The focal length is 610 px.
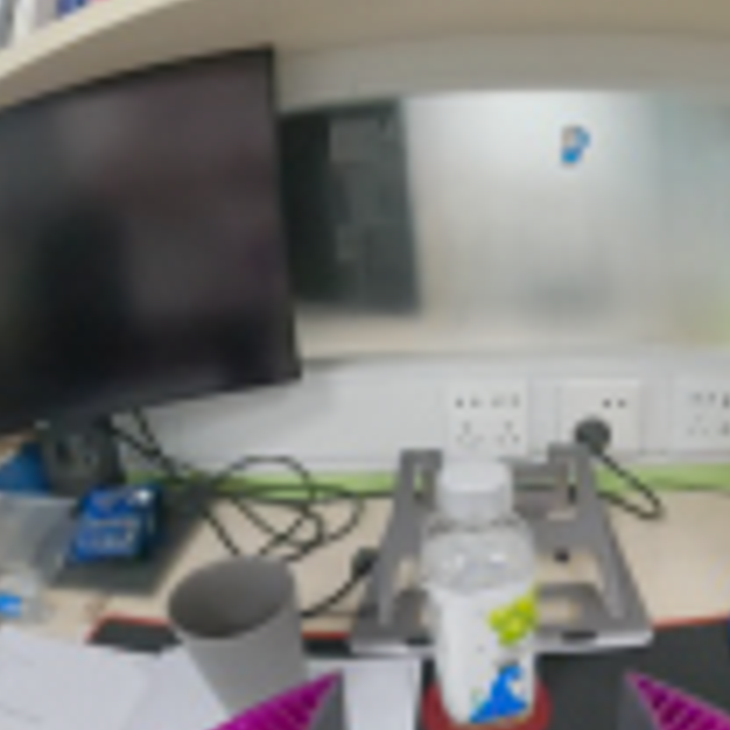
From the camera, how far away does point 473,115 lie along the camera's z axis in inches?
21.51

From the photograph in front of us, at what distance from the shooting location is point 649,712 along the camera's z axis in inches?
4.16

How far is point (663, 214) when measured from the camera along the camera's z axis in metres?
0.536

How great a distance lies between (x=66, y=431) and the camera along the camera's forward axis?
661 millimetres

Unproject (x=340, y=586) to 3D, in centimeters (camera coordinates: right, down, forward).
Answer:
(-2.6, 19.5, 52.4)

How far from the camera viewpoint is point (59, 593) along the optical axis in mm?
553

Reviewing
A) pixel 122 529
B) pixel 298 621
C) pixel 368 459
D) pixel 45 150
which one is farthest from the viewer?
pixel 368 459

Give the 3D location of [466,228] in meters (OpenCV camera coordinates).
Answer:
(0.095, -0.135, 0.584)

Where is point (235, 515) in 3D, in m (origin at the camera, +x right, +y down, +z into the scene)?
(-0.151, 0.165, 0.669)

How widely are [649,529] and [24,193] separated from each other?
2.245 feet

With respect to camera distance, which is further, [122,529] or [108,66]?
[122,529]

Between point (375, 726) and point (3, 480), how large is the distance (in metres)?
0.541

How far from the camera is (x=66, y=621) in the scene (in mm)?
509

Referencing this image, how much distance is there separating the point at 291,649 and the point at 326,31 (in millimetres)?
479

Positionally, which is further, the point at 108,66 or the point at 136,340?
the point at 136,340

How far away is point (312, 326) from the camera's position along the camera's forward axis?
0.649 metres

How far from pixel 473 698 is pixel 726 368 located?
424 millimetres

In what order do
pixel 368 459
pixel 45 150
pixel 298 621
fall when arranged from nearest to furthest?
1. pixel 298 621
2. pixel 45 150
3. pixel 368 459

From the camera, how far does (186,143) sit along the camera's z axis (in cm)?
51.3

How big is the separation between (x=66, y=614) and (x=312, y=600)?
0.257 m

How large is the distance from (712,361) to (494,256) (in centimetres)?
24.8

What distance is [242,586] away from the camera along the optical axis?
1.290 feet

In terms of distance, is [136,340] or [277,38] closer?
[277,38]
